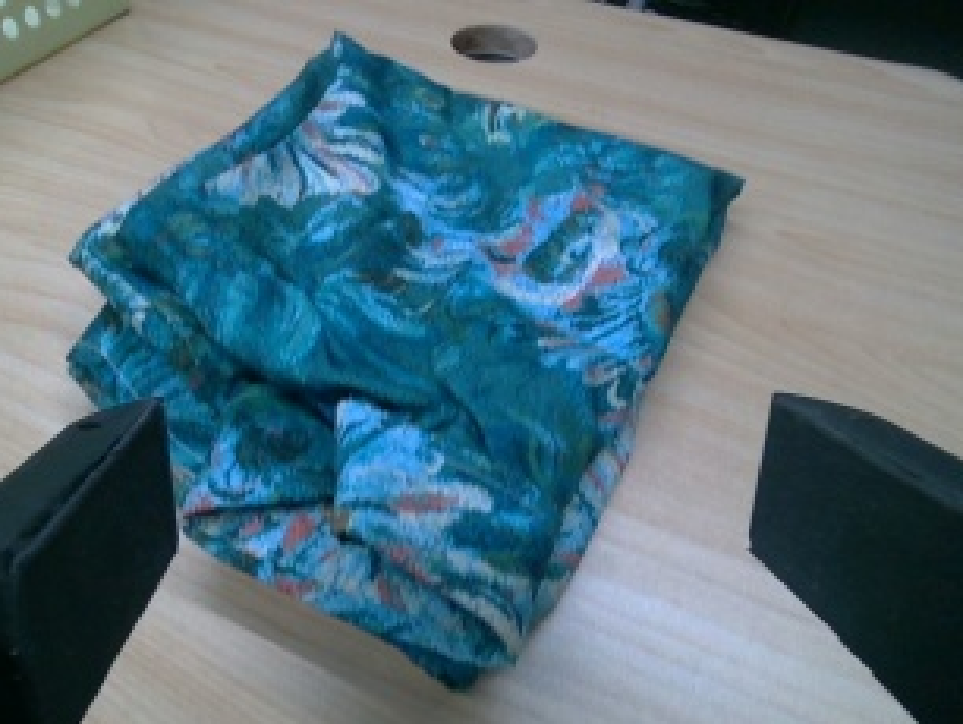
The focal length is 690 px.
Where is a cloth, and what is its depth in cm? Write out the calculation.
Position in the image: (398, 278)
Endpoints: (95, 225), (627, 445)
Apparent size = sqrt((627 - 95)^2 + (445 - 225)^2) = 576 px
True size ≈ 18.6 cm
Distance from the camera = focal length * true size / apparent size = 690 * 18.6 / 576 = 22.3 cm
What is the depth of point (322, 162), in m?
0.263
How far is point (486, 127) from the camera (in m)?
0.302
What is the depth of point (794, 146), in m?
0.330
